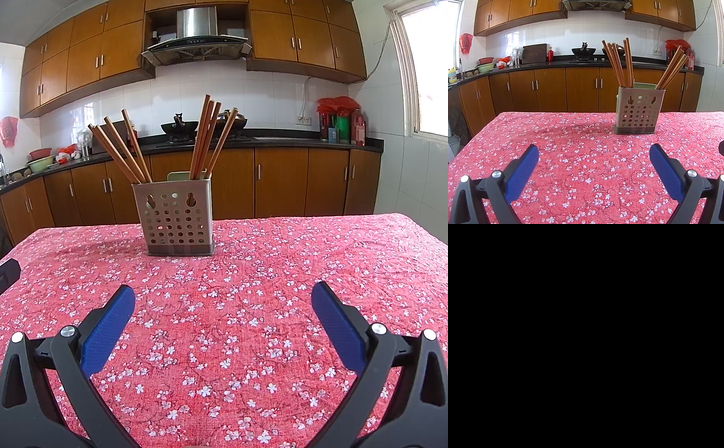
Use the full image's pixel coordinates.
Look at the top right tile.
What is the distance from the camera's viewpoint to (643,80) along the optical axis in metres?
1.415

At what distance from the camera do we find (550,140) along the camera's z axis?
1.131 feet

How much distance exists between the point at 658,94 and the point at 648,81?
4.140ft

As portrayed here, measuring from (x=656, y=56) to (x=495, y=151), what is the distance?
2.242 meters

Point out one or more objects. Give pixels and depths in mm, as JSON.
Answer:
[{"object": "grey perforated utensil holder", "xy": [639, 111], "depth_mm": 343}, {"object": "red floral cloth", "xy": [587, 162], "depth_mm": 273}, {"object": "black counter", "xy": [551, 64], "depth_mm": 1428}]

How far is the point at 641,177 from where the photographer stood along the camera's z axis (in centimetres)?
22.4

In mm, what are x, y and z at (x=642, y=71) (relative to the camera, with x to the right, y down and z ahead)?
(630, -464, 1376)

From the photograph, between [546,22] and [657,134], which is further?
[546,22]

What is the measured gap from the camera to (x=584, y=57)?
1.559 m

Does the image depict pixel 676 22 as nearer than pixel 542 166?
No

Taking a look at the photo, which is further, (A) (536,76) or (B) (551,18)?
(B) (551,18)

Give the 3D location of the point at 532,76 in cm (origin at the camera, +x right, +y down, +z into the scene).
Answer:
(-61.8, -39.8, 143.6)

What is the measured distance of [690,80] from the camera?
1362mm

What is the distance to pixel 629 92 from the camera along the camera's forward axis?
12.59 inches

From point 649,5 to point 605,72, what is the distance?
114.9 cm

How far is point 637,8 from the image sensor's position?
1.230 meters

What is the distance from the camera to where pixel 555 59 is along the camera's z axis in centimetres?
183.5

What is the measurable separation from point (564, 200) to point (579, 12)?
6.994 feet
